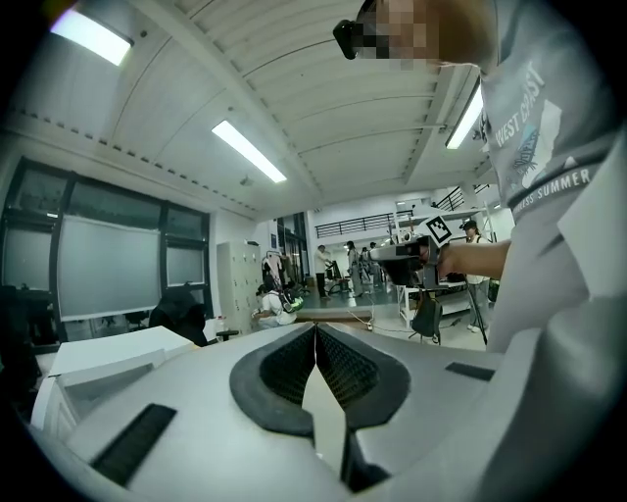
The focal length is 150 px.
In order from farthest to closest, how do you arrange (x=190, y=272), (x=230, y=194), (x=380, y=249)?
(x=230, y=194) → (x=190, y=272) → (x=380, y=249)

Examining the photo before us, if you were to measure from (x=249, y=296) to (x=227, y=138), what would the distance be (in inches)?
106.78

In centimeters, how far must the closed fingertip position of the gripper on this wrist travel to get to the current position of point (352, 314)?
314.6

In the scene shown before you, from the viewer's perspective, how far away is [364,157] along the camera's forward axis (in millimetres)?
2233

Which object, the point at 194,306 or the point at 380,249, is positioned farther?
the point at 194,306

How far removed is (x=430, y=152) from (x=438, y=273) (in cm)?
306.7

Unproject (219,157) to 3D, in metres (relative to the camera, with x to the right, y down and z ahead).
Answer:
(-1.436, -1.402, 1.780)

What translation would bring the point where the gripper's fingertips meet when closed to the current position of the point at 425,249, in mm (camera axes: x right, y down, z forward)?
(224, -55, 158)

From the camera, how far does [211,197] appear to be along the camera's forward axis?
2588 mm

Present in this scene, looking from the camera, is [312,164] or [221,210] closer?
[312,164]

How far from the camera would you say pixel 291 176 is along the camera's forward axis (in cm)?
263.7

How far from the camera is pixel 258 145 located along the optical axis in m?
1.746

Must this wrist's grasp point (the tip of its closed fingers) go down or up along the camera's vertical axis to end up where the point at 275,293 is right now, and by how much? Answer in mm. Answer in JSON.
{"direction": "down", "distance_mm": 713}

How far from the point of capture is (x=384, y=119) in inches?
56.53

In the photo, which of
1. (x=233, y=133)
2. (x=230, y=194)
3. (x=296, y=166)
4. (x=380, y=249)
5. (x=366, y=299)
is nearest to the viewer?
(x=380, y=249)

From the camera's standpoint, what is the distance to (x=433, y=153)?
1.977 metres

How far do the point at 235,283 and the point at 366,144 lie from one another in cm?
328.3

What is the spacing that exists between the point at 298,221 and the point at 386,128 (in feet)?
12.982

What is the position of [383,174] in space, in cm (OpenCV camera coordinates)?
(143.0, -160.0, 273.5)

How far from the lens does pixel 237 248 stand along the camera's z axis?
107.53 inches

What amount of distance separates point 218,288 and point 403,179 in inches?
178.36

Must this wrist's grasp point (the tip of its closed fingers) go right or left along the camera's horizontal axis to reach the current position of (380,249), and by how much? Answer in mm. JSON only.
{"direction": "right", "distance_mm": 130}

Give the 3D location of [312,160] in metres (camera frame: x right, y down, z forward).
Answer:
(-0.054, -1.500, 2.236)

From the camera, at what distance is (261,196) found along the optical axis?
3.220 m

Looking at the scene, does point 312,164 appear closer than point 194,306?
No

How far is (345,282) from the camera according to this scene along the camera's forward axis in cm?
488.5

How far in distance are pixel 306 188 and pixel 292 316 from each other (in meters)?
2.630
